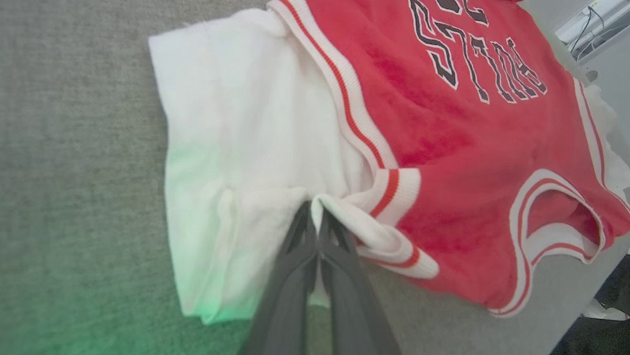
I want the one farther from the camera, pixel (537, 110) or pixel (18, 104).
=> pixel (537, 110)
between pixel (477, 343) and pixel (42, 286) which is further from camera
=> pixel (477, 343)
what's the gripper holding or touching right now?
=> a bit of white fabric with red trim
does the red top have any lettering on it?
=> yes, there's dark lettering with a white outline on it.
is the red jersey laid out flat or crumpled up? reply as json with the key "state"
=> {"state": "crumpled"}
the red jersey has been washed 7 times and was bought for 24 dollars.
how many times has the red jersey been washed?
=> 7 times
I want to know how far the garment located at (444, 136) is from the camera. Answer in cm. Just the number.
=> 13.5
